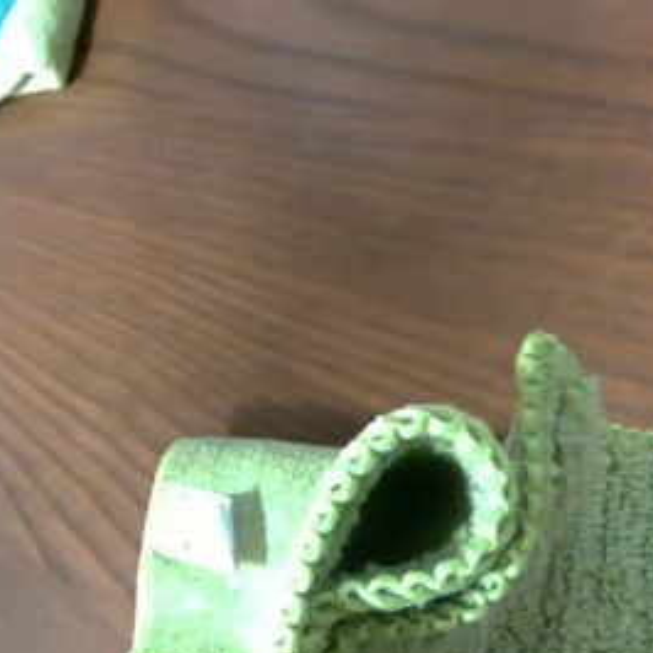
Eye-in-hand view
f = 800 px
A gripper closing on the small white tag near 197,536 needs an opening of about 2 centimeters.
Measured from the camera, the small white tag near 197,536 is 23 centimeters away.
